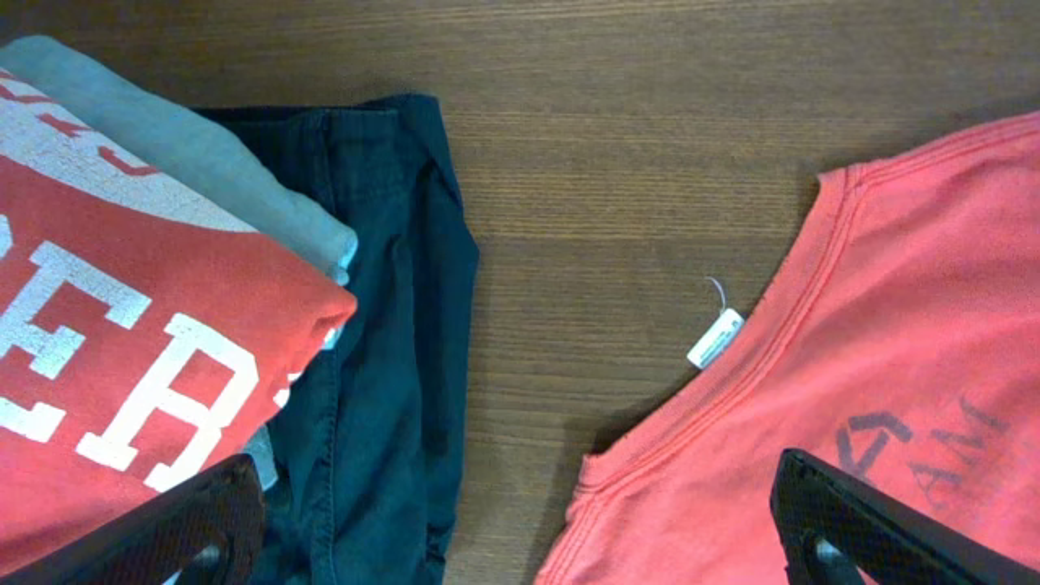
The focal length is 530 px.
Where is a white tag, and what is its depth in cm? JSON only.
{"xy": [723, 330], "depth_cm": 26.2}
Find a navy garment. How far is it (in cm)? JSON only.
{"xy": [366, 429], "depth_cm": 23.2}
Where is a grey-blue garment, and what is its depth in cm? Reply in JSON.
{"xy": [156, 129], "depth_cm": 20.9}
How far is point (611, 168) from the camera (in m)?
0.275
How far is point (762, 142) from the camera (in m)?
0.270
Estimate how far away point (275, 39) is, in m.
0.292
